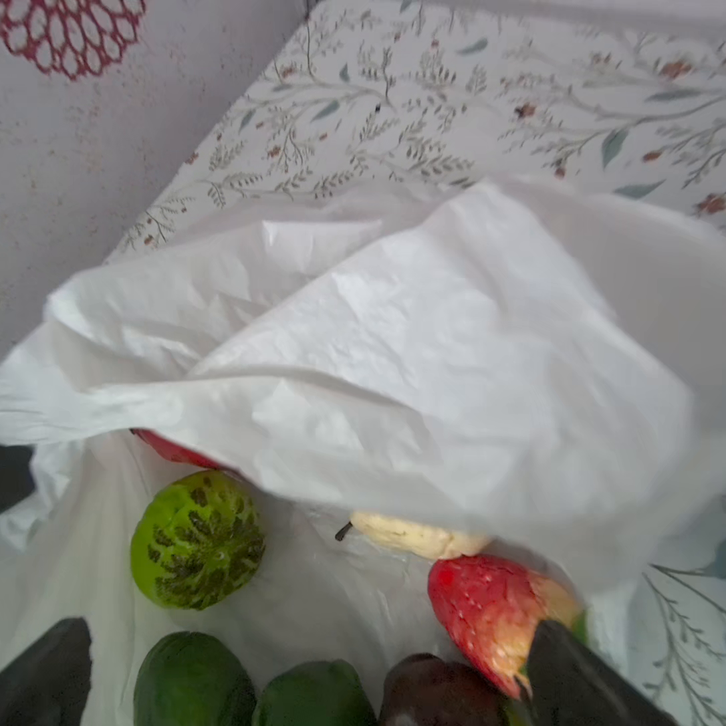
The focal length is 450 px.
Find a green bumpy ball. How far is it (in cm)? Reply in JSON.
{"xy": [197, 539], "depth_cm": 24.1}
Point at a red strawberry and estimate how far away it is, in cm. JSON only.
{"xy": [487, 619], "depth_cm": 19.6}
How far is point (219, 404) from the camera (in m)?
0.119
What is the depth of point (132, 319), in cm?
13.9
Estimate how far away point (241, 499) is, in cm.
26.4
